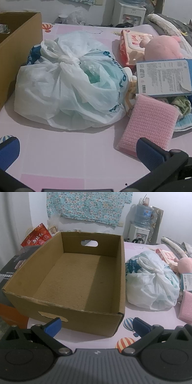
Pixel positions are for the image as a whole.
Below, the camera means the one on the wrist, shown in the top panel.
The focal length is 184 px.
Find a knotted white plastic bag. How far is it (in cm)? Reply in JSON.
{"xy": [69, 84], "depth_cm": 28.4}
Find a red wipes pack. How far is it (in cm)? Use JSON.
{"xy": [134, 47], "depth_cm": 47.4}
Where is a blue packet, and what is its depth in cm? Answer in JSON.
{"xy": [170, 77], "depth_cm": 31.2}
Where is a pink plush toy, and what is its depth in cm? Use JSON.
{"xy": [162, 47], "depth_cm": 36.6}
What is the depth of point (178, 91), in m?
0.303
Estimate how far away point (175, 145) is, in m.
0.297
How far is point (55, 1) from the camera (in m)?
1.744
